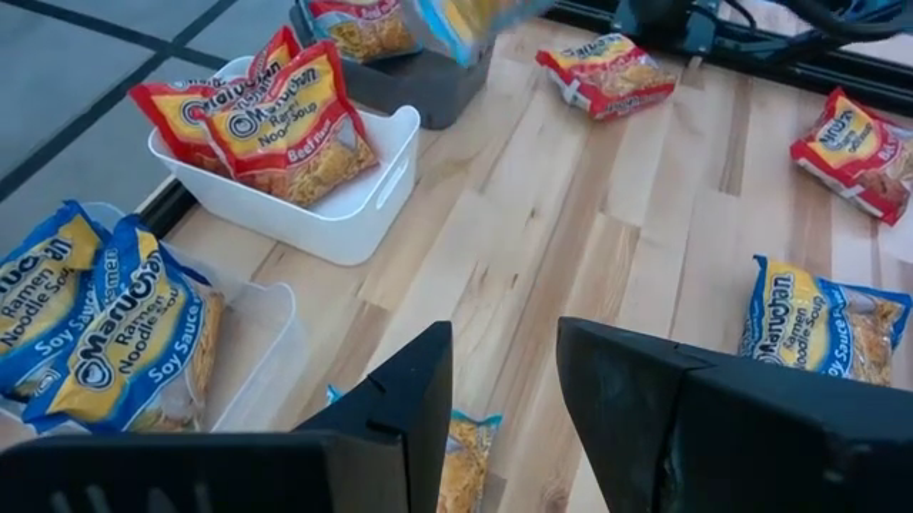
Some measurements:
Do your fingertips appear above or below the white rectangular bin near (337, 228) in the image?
The fingertips appear below the white rectangular bin near (337, 228) in the image.
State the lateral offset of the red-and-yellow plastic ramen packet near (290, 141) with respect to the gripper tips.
0.157 m left or so.
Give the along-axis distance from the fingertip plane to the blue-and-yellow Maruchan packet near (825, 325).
Roughly 0.221 m.
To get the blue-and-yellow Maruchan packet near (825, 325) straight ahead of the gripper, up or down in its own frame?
You'd move down.
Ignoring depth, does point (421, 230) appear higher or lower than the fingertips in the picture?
Point (421, 230) is higher in the picture.
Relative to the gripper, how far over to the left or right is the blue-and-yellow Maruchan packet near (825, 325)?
Around 0.271 m right.
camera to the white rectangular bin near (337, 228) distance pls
0.352 m, roughly.
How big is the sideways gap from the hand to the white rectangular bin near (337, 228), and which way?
That's 0.105 m left.
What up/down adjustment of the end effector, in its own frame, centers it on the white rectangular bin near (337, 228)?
Shift 0.042 m down.
